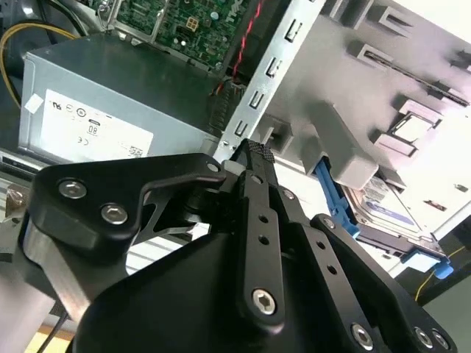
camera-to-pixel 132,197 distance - 0.079 m
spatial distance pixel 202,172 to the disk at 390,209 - 0.263 m
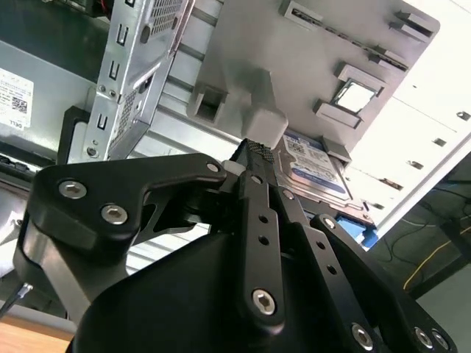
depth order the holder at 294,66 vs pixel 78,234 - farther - the holder at 294,66
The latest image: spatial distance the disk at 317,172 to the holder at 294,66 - 0.128 m
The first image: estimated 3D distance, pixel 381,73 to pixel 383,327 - 0.316 m
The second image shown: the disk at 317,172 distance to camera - 0.289 m
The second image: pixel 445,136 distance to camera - 0.375 m
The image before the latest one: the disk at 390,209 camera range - 0.300 m
